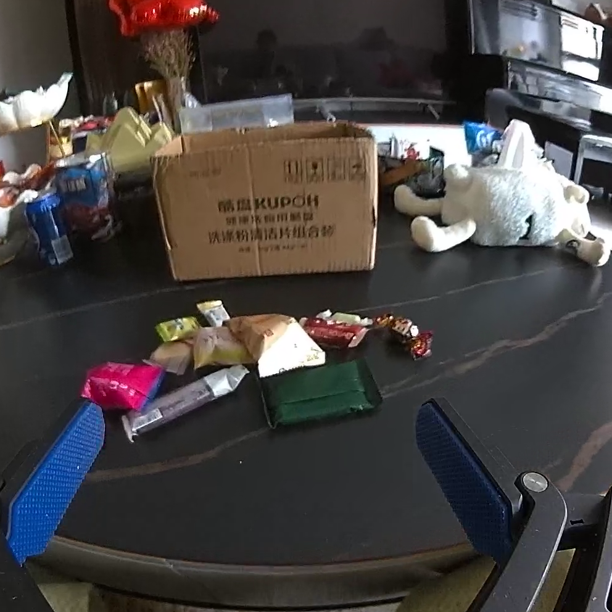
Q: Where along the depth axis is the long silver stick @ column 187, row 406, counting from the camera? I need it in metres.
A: Estimated at 0.273 metres.
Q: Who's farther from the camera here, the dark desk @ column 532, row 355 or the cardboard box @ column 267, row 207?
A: The farther one is the cardboard box.
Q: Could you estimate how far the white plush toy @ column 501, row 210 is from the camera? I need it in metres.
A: About 0.417 metres.
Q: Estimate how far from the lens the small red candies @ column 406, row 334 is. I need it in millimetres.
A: Approximately 311 millimetres.
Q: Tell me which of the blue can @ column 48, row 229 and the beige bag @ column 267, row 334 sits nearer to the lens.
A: The beige bag is in front.
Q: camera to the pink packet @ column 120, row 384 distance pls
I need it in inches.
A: Looks like 10.8 inches.
